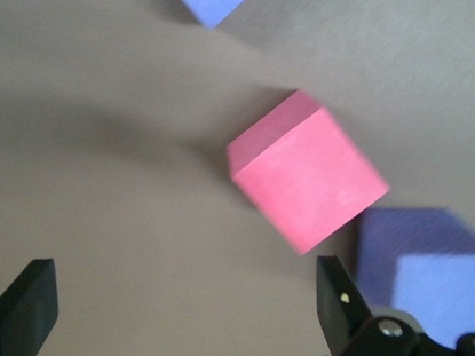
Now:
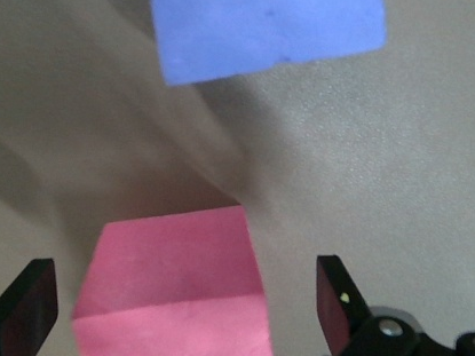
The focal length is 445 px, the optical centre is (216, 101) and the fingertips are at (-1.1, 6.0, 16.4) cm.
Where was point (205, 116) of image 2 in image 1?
[247, 49]
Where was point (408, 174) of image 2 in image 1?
[387, 12]
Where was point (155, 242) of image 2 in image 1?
[258, 132]
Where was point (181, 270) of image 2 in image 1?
[277, 128]
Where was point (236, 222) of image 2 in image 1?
[299, 96]
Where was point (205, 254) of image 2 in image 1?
[287, 117]
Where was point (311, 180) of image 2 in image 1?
[332, 49]
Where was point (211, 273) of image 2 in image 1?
[293, 119]
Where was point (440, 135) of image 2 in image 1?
out of view
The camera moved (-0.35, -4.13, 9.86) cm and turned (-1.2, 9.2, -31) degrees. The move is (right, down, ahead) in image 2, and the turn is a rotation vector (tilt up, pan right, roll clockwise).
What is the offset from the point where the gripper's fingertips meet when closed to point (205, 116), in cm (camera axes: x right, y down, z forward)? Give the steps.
Match in image 1: (247, 49)
Lens distortion: small
With the camera's turn undone = (247, 49) rotated by (1.2, -9.2, 31) degrees = (204, 45)
Shift in y = 45 - 116 = -71 px
Pixels from centre = 45 - 101 = -56 px
Depth = (focal length * move down - pixels from centre * move ahead) / shift = (445 * (-4.13) - (-56) * 9.86) / (-71) = (-1837.85 - (-552.16)) / (-71) = -1285.69 / (-71) = 18.1 cm
Right of the camera = (x - centre x) * depth / focal length = (205 - 216) * 18.1 / 445 = -0.4 cm
Down from the camera = (y - centre y) * depth / focal length = (116 - 101) * 18.1 / 445 = 0.6 cm
Offset = (right, down, depth) - fingertips = (-0.4, 0.6, 18.1) - (-1.1, 6.0, 16.4) = (0.7, -5.4, 1.7) cm
Between the fingers? no
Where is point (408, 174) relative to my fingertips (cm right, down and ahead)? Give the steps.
Match in image 1: (387, 12)
Lens distortion: small
With the camera's turn undone = (387, 12) rotated by (1.2, -9.2, 31) degrees = (335, 85)
Shift in y = 85 - 174 = -89 px
Pixels from centre = 85 - 101 = -16 px
Depth = (focal length * move down - pixels from centre * move ahead) / shift = (445 * (-4.13) - (-16) * 9.86) / (-89) = (-1837.85 - (-157.76)) / (-89) = -1680.09 / (-89) = 18.9 cm
Right of the camera = (x - centre x) * depth / focal length = (408 - 216) * 18.9 / 445 = 8.2 cm
Down from the camera = (y - centre y) * depth / focal length = (174 - 101) * 18.9 / 445 = 3.1 cm
Offset = (right, down, depth) - fingertips = (8.2, 3.1, 18.9) - (-1.1, 6.0, 16.4) = (9.3, -2.9, 2.5) cm
Between the fingers? no
